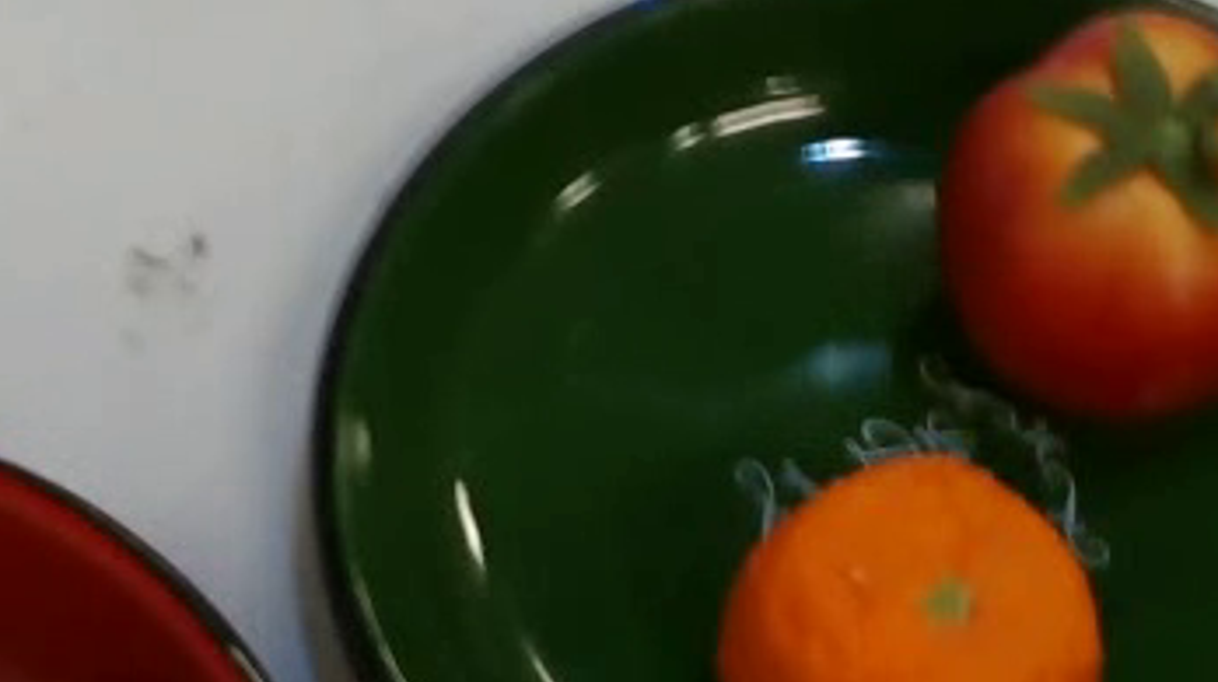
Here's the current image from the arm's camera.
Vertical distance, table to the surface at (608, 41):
32 mm
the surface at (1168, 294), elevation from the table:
52 mm
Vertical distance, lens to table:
373 mm
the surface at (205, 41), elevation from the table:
0 mm
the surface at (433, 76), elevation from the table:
0 mm
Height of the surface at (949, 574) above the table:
50 mm
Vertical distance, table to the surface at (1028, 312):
41 mm
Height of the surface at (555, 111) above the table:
26 mm
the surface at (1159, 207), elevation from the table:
59 mm
